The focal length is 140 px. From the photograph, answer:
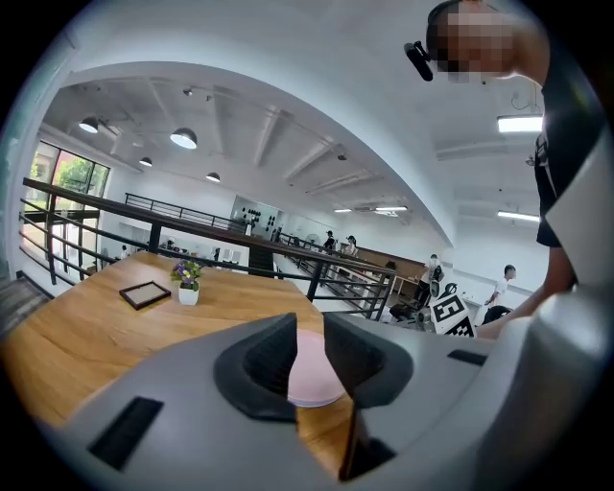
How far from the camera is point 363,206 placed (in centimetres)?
554.4

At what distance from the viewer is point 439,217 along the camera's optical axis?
2.279 meters

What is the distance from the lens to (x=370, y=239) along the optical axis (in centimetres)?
573.2

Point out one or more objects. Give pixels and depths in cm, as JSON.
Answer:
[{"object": "plate", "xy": [313, 378], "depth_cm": 28.5}]

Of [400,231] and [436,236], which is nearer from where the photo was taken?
[436,236]

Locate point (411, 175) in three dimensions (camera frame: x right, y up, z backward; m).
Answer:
(1.437, 0.957, -1.654)

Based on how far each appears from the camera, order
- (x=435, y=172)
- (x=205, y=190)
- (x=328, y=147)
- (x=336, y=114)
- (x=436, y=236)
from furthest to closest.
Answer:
(x=205, y=190)
(x=436, y=236)
(x=328, y=147)
(x=435, y=172)
(x=336, y=114)

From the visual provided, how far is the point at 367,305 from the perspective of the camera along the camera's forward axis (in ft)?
7.636

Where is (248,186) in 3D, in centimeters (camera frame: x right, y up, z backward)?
(-235.8, 232.7, -533.4)

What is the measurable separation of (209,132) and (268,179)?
2.763 m

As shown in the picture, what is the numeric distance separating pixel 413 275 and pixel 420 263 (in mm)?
535

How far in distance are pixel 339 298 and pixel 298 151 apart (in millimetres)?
4202

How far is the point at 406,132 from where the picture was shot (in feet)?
4.951

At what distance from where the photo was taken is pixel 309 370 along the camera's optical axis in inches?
12.15

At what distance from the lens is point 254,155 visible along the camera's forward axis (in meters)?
4.662

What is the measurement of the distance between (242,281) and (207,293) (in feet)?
0.821

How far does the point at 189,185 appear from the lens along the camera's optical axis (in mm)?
4565

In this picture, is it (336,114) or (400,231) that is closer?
(336,114)
